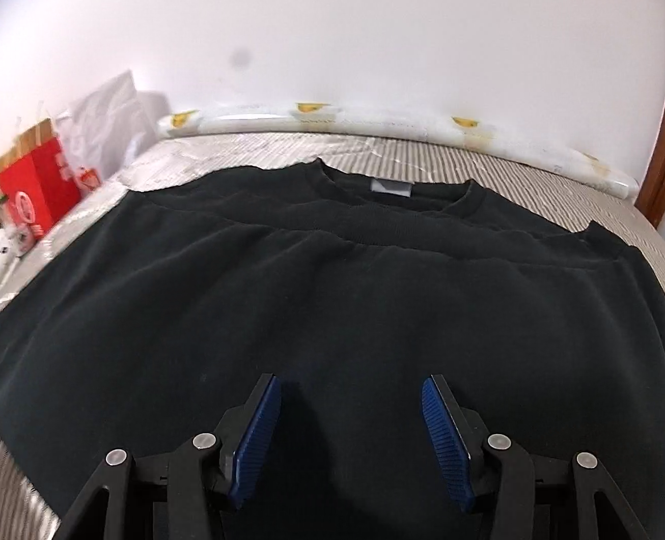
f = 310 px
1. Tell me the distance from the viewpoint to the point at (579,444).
9.2 cm
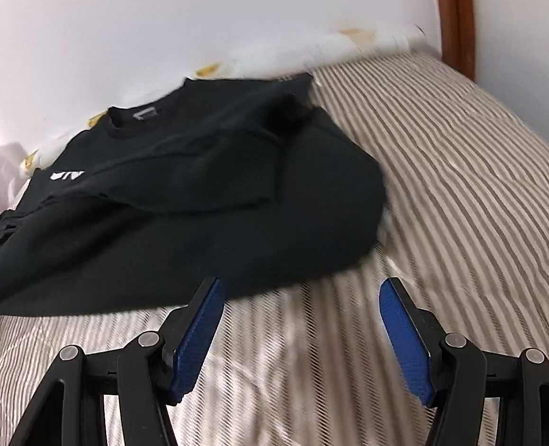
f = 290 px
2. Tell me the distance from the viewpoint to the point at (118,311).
18.9 cm
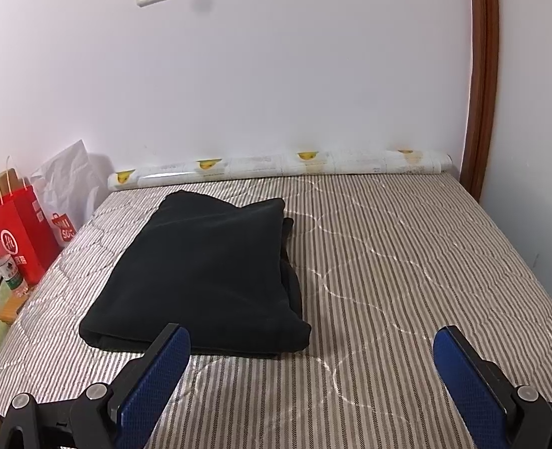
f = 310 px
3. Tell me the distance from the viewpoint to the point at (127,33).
60.8 cm
